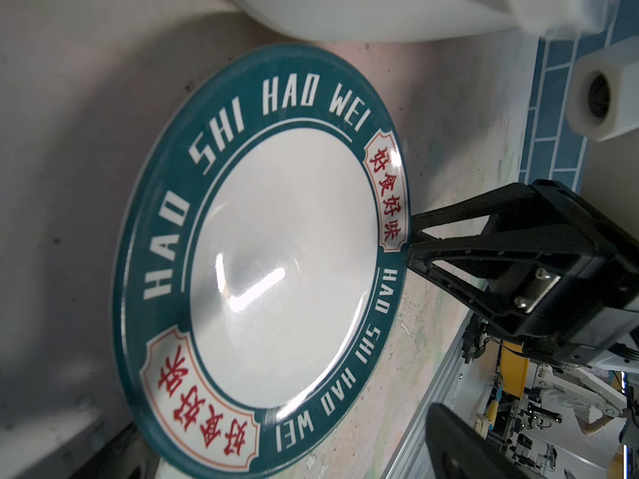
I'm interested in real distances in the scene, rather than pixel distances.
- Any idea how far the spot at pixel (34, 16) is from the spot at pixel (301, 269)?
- 113 millimetres
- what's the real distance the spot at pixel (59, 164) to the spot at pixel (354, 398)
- 186 millimetres
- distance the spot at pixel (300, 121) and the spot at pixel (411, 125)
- 137 millimetres
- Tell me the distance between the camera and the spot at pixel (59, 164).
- 66 millimetres
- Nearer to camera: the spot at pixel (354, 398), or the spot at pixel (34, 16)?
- The spot at pixel (34, 16)
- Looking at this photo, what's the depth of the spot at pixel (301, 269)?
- 135 millimetres
